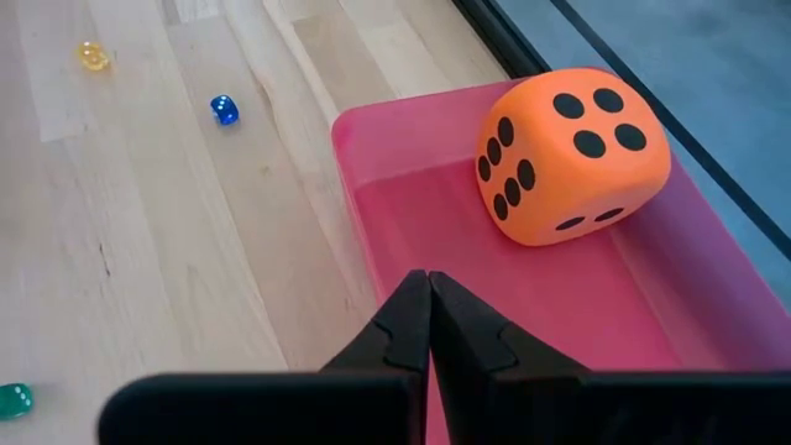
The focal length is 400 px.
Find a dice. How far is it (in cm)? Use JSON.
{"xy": [572, 162], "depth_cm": 20.0}
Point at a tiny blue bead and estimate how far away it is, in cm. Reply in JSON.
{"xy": [224, 106], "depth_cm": 26.8}
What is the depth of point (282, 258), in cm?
24.2
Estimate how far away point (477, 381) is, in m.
0.06
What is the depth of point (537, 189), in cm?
21.4
